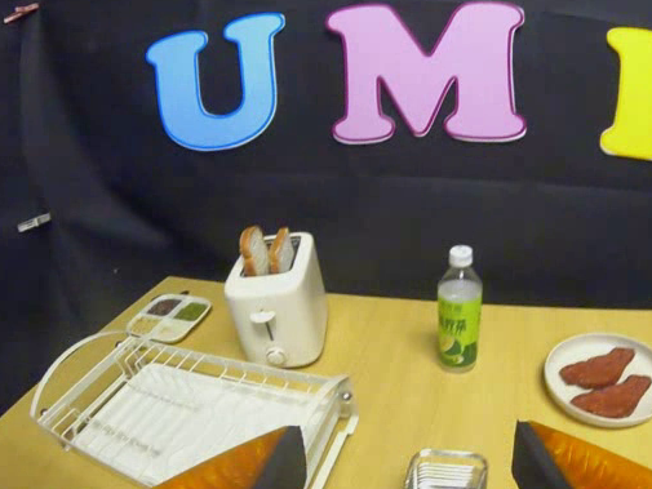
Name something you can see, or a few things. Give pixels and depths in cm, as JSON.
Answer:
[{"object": "bottle", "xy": [458, 311], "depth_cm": 54.0}, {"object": "dish rack", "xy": [181, 404], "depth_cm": 57.8}, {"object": "toaster", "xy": [278, 314], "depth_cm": 60.5}]

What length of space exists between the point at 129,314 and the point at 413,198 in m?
0.70

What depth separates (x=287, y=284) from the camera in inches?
23.73

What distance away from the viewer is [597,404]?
1.420 feet

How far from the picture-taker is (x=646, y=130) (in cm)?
60.0

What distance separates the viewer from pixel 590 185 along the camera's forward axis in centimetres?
68.2

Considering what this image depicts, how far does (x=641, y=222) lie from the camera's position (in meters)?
0.68

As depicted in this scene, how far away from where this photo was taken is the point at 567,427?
42.8 centimetres

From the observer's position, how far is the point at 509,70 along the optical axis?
25.13 inches

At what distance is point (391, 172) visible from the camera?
789 mm

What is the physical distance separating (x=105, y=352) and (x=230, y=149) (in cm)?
54.3

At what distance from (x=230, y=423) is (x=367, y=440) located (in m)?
0.19

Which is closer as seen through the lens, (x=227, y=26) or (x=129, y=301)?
(x=227, y=26)

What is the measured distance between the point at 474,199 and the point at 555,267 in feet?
0.80

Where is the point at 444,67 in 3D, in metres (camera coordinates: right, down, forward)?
(0.195, -0.365, 0.671)

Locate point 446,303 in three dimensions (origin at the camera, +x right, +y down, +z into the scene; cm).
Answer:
(16.1, 9.2, 55.0)

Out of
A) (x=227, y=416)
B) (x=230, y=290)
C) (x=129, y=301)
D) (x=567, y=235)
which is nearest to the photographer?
(x=227, y=416)

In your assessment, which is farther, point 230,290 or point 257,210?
point 257,210
